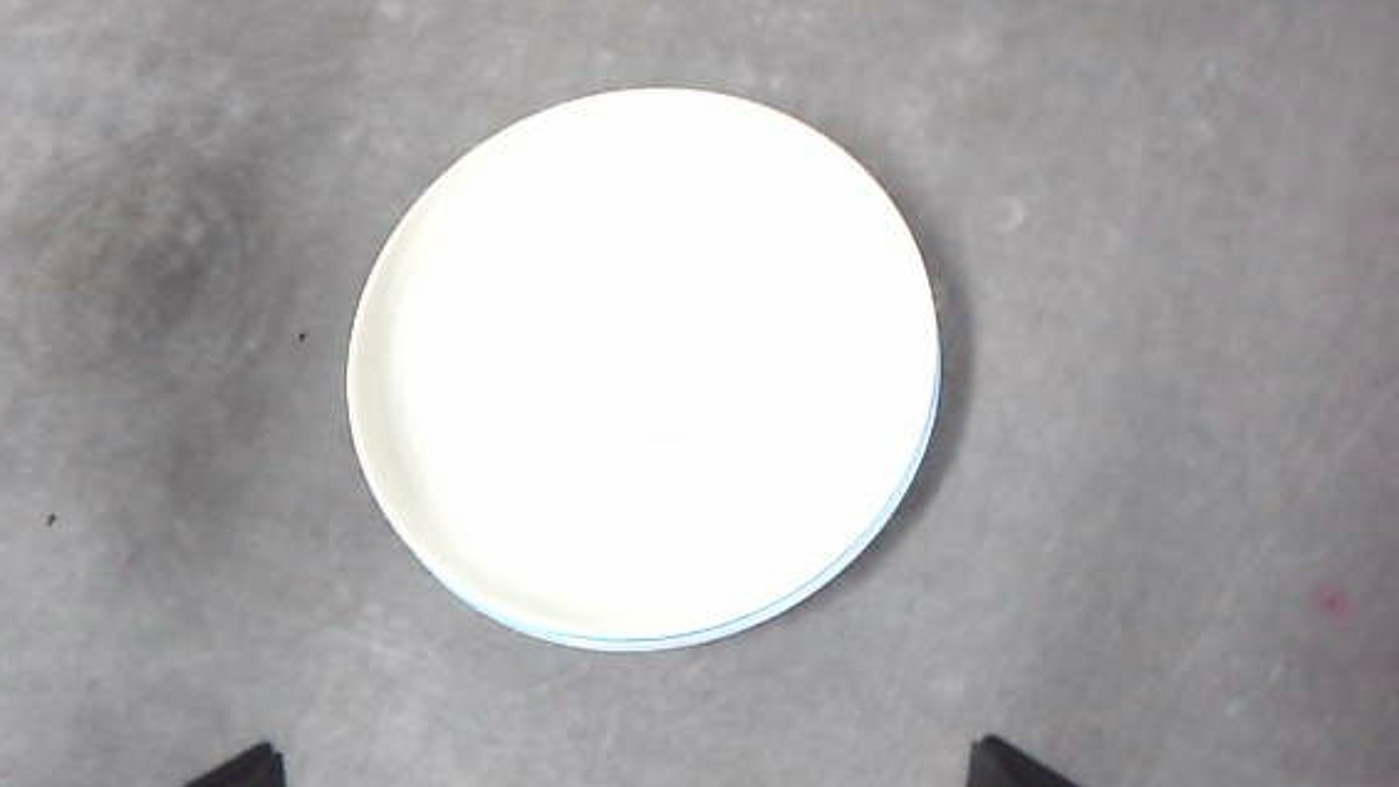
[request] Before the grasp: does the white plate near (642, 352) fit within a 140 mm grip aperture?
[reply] Nope.
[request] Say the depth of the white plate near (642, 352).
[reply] 0.414 m.
